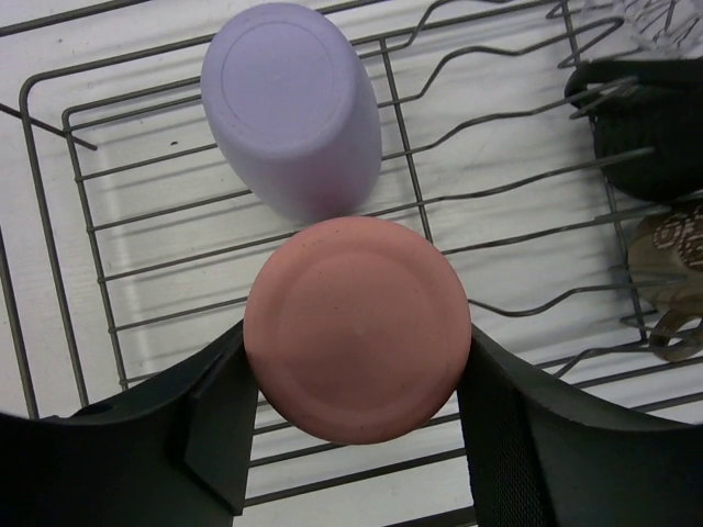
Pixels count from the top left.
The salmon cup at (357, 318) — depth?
114 millimeters.
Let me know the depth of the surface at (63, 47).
272 millimeters.
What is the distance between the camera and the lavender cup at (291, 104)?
139 millimeters.
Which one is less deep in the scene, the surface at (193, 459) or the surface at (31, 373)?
The surface at (193, 459).
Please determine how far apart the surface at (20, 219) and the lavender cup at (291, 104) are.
233 millimeters.
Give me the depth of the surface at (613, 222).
265 millimeters.
